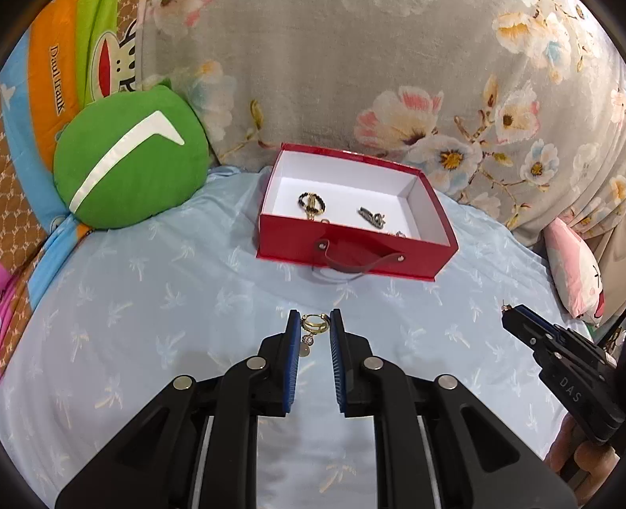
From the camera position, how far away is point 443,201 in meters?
0.570

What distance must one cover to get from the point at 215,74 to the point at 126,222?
343mm

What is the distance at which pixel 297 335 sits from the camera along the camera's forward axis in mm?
102

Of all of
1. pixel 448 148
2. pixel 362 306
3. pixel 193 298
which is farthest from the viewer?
pixel 448 148

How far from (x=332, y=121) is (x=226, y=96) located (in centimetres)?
23.7

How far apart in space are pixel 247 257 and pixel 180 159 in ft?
0.852

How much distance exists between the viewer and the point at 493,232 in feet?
1.815

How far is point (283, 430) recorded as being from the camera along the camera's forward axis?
0.206m

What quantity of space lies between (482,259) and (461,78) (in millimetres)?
431

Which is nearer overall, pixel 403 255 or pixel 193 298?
pixel 193 298

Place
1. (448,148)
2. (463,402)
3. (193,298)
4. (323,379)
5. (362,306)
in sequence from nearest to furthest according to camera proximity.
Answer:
(463,402), (323,379), (193,298), (362,306), (448,148)

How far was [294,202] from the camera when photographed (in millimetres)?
494

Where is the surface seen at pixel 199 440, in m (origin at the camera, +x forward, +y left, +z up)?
(0.056, 0.037, -0.061)

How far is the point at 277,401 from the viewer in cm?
6.6

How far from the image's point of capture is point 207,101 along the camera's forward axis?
411mm

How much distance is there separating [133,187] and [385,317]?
0.492 m

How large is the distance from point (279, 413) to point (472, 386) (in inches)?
13.68

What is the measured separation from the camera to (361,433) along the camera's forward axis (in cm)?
21.3

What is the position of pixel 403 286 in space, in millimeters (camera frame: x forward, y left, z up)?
(398, -156, -56)

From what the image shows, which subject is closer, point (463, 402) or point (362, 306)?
point (463, 402)

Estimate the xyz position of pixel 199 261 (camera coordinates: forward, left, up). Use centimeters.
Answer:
(35.1, 17.7, -1.0)

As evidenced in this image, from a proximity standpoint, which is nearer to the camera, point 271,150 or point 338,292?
point 338,292

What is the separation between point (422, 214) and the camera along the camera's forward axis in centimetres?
49.1
